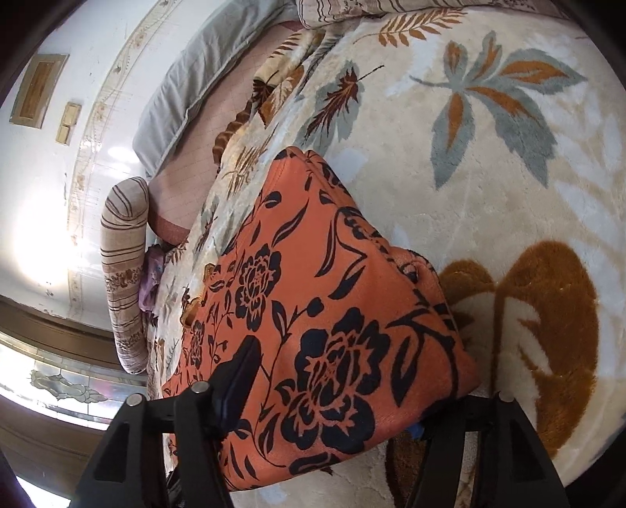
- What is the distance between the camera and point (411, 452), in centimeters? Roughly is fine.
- Close to 9 centimeters.
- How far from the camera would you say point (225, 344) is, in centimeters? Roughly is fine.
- The depth is 21 centimeters.
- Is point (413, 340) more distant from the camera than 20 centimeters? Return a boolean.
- False
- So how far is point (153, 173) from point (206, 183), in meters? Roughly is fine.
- They're about 0.15 meters apart.
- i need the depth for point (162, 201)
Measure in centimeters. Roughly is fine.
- 56 centimeters from the camera.
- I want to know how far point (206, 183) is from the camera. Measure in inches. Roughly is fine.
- Roughly 22 inches.
